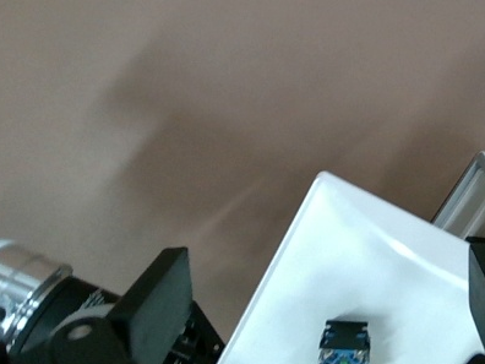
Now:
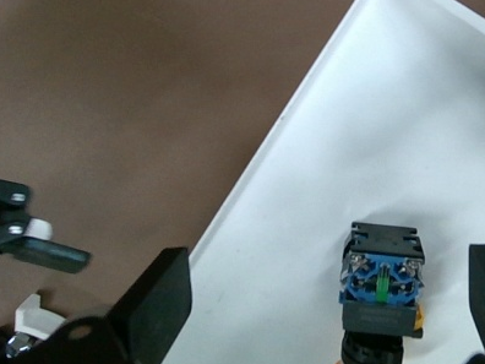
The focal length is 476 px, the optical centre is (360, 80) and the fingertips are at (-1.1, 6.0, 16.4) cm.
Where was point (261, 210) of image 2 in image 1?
[266, 319]
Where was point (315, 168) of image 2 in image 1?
[299, 293]
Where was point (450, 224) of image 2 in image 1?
[391, 320]
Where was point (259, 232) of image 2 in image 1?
[267, 332]
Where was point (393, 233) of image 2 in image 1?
[352, 329]
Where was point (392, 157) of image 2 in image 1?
[349, 282]
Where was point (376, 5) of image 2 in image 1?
[319, 199]
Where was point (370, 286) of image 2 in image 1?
out of view
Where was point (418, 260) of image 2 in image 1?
[365, 350]
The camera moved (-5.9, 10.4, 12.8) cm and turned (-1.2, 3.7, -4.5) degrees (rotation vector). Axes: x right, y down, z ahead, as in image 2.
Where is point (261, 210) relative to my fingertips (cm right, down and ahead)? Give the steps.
In image 1: (266, 319)
Lens distortion: small
Corrected for the turn = (266, 319) rotated by (1.2, -3.7, 4.5) degrees = (216, 301)
Parallax in y = 301 - 210 = 91 px
Pixels from centre = 301 - 80 = 221 px
Depth = (focal length · move down - pixels from centre · move ahead) / parallax = (476 · 10.4 - 221 · 12.8) / 91 = (4950.4 - 2828.8) / 91 = 2121.6 / 91 = 23.3 cm
Right of the camera = (x - centre x) · depth / focal length = (261 - 360) · 23.3 / 476 = -4.8 cm
Down from the camera = (y - centre y) · depth / focal length = (210 - 80) · 23.3 / 476 = 6.4 cm
From the fingertips = (right, down, depth) - fingertips = (-4.8, 6.4, 23.3) - (-1.1, 6.0, 16.4) = (-3.7, 0.4, 6.9) cm
Between the fingers? no
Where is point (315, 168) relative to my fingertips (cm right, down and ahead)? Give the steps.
In image 1: (299, 293)
Lens distortion: small
Corrected for the turn = (299, 293) rotated by (1.2, -3.7, 4.5) degrees = (252, 277)
Parallax in y = 277 - 168 = 109 px
Pixels from centre = 277 - 80 = 197 px
Depth = (focal length · move down - pixels from centre · move ahead) / parallax = (476 · 10.4 - 197 · 12.8) / 109 = (4950.4 - 2521.6) / 109 = 2428.8 / 109 = 22.3 cm
Right of the camera = (x - centre x) · depth / focal length = (315 - 360) · 22.3 / 476 = -2.1 cm
Down from the camera = (y - centre y) · depth / focal length = (168 - 80) · 22.3 / 476 = 4.1 cm
From the fingertips = (right, down, depth) - fingertips = (-2.1, 4.1, 22.3) - (-1.1, 6.0, 16.4) = (-1.0, -1.9, 5.9) cm
Between the fingers? no
